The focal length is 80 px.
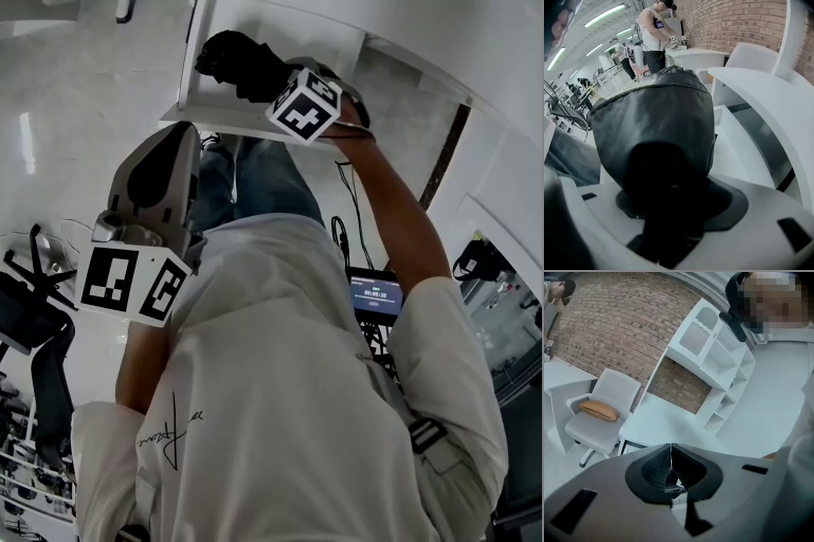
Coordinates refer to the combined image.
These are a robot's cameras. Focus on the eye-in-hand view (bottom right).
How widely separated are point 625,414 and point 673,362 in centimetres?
79.1

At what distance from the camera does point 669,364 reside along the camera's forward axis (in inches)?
31.97

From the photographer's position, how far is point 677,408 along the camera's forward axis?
0.94 metres

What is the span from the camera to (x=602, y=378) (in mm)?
572

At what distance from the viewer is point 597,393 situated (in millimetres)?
560

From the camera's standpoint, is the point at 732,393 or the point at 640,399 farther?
the point at 732,393

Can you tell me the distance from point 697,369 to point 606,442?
38.23 inches

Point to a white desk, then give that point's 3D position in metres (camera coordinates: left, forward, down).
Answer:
[661,422], at (0.127, 0.558, 0.113)

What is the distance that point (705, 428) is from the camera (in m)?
1.01

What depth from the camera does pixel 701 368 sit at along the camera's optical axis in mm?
617

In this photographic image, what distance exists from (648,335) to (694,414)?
1129mm

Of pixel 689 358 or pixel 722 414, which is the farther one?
pixel 722 414

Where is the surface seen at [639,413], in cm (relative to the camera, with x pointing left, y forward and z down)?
(26.8, 49.6, 4.6)

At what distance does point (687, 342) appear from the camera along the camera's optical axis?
503mm

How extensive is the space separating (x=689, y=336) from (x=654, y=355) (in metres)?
0.42

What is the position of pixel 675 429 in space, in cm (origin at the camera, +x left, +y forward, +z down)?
(2.8, 57.4, 17.0)

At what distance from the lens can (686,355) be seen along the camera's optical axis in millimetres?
530

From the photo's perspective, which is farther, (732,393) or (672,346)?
(732,393)

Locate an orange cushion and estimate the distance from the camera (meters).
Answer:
[599, 410], 0.517 meters
